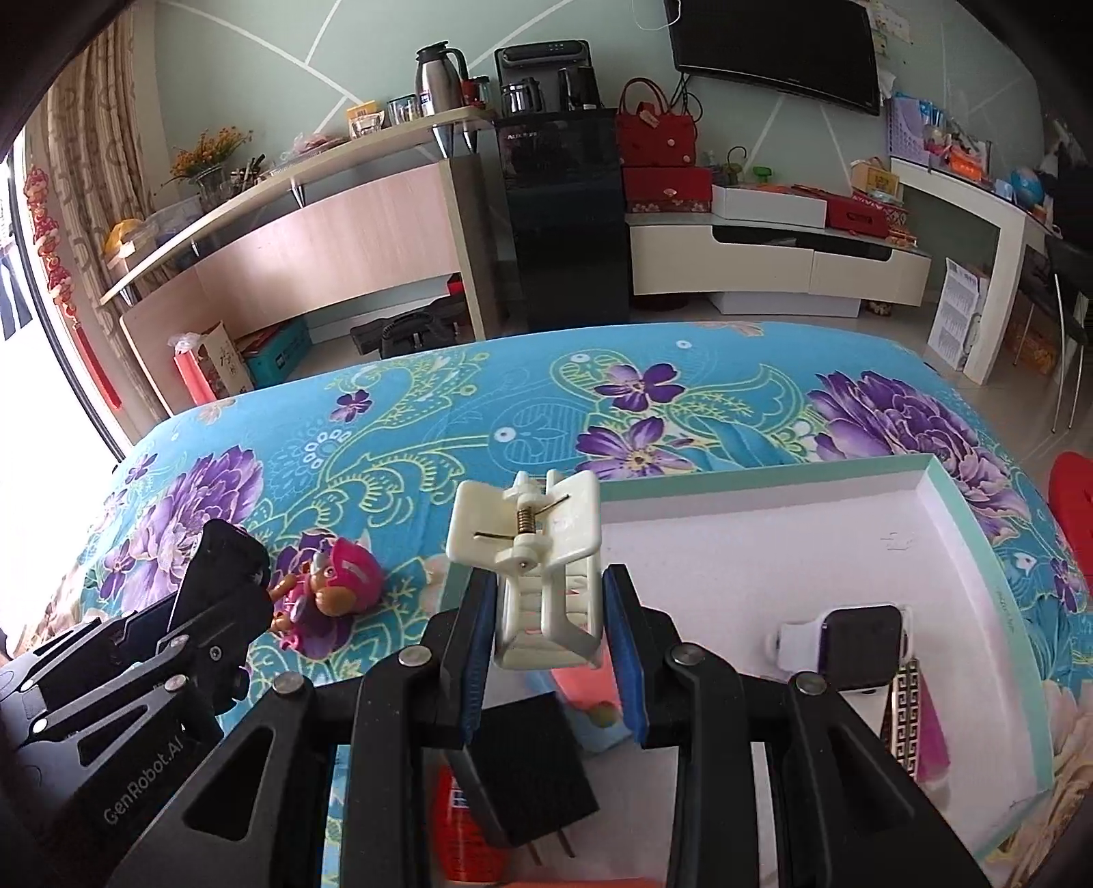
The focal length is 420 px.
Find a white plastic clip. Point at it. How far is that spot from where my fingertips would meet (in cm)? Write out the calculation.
Where the fingertips would meet: at (548, 585), depth ≈ 12.9 cm
White plastic clip: at (539, 581), depth ≈ 9.7 cm
Forward = object depth - fingertip depth = 9.7 - 12.9 = -3.2 cm
Right of the fingertips ≈ -0.2 cm
Down from the fingertips ≈ -1.0 cm
Total distance = √(forward² + right² + down²) = √((-3.2)² + (-0.2)² + (-1.0)²) = 3.4 cm
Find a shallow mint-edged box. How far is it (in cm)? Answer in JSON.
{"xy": [729, 558], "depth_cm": 19.6}
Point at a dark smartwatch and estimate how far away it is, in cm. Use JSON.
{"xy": [861, 645], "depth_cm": 10.9}
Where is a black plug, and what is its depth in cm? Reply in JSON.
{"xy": [527, 758], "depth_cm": 11.4}
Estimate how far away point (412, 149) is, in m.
1.114
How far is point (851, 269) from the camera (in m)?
1.055
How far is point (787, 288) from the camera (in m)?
1.139
